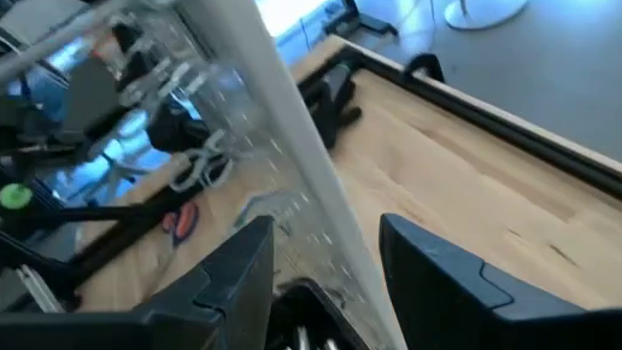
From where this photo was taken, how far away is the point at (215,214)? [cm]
70.3 centimeters
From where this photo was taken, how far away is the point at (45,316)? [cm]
3.5 centimeters
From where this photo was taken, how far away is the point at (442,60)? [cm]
197.5 centimeters
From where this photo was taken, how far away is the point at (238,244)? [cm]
8.3 centimeters
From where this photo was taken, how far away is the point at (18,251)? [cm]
65.3 centimeters
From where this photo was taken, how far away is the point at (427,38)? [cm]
215.1 centimeters
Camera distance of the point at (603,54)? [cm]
160.3 centimeters
